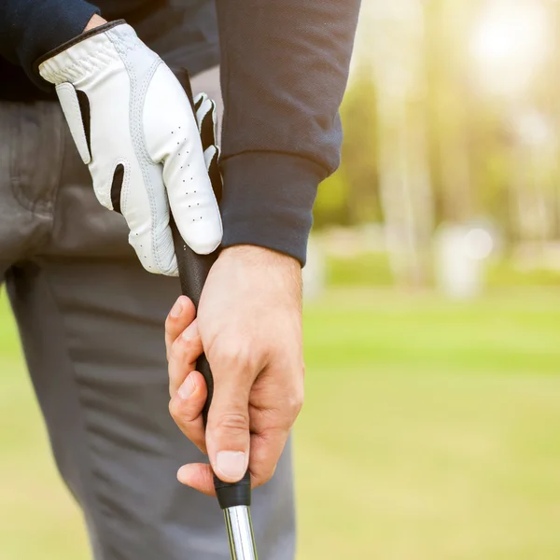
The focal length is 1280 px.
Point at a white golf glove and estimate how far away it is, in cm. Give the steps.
Position in the image: (138, 140)
Edge pixels: (88, 32), (196, 252)
Span in the image = sqrt((196 - 88)**2 + (252 - 32)**2) = 245 px
Physical span ~ 15.6 cm
Distance from the camera = focal length * physical span / span in the image = 1280 * 15.6 / 245 = 81.5 cm
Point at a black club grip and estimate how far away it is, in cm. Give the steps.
Position in the image: (193, 291)
Edge pixels: (174, 221), (235, 504)
Span in the image = sqrt((235 - 174)**2 + (504 - 221)**2) = 289 px
Physical span ~ 18.4 cm
Distance from the camera = focal length * physical span / span in the image = 1280 * 18.4 / 289 = 81.5 cm
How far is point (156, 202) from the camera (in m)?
0.821
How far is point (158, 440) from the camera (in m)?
0.944
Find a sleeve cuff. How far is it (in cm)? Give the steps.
Position in the image: (270, 201)
Edge pixels: (260, 152), (280, 252)
Span in the image = sqrt((280 - 260)**2 + (252 - 152)**2) = 102 px
Physical span ~ 6.5 cm
Distance from the camera = focal length * physical span / span in the image = 1280 * 6.5 / 102 = 81.6 cm
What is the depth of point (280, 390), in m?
0.782
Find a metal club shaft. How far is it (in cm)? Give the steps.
Position in the image: (240, 533)
Edge pixels: (235, 506), (245, 559)
Span in the image = sqrt((245 - 235)**2 + (559 - 506)**2) = 54 px
Physical span ~ 3.3 cm
Distance from the camera = focal length * physical span / span in the image = 1280 * 3.3 / 54 = 78.2 cm
